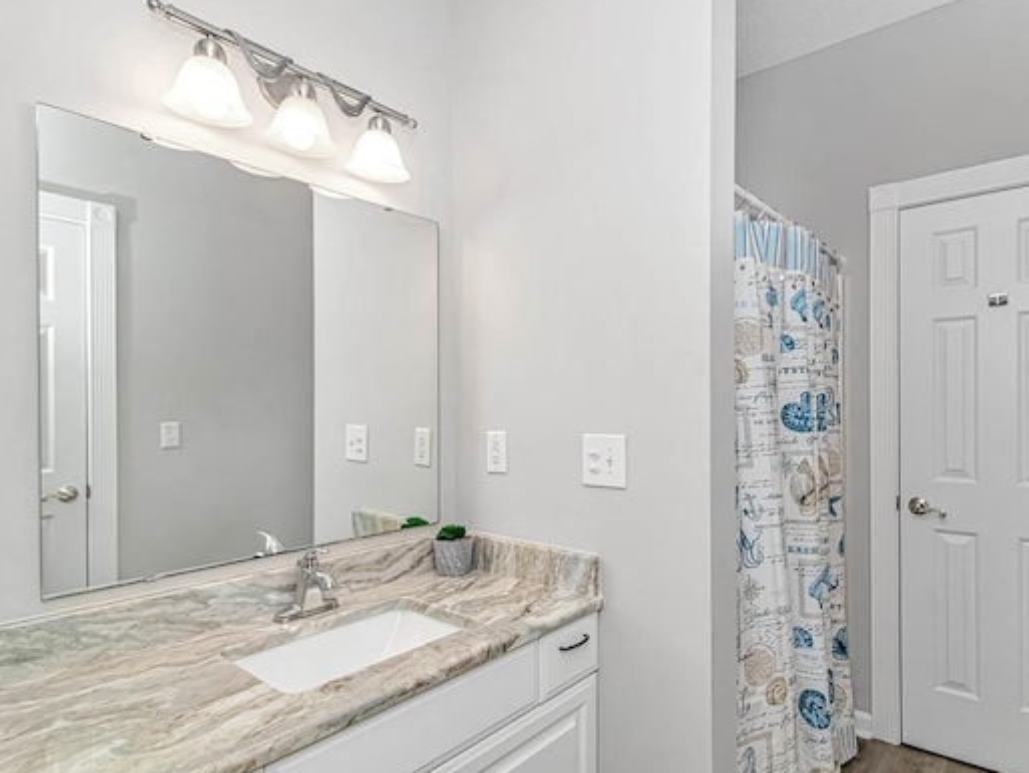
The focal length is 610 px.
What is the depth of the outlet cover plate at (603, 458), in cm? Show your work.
Edges: (604, 433), (604, 488)
Actual size ≈ 13.7 cm
Apparent size = 488 - 433 = 55 px
Distance = focal length · actual size / apparent size = 610 · 13.7 / 55 = 151.9 cm
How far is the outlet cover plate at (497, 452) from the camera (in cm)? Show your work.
Edges: (496, 430), (496, 474)
Actual size ≈ 12.6 cm
Apparent size = 474 - 430 = 44 px
Distance = focal length · actual size / apparent size = 610 · 12.6 / 44 = 174.7 cm
